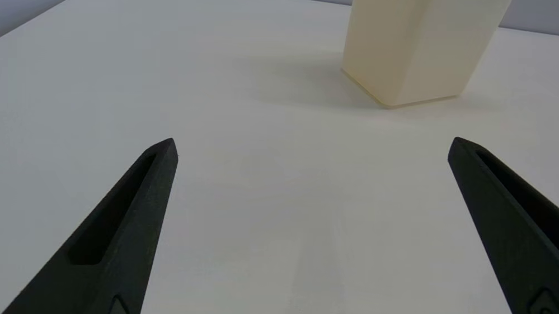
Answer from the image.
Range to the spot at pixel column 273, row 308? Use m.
0.183 metres

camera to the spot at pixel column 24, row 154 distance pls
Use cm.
25.4 centimetres

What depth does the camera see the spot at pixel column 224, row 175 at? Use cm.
25.6 centimetres

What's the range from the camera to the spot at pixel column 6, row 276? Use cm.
18.4 centimetres

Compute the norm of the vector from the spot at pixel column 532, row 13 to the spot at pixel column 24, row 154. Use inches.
28.0 inches

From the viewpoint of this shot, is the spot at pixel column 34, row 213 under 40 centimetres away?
yes

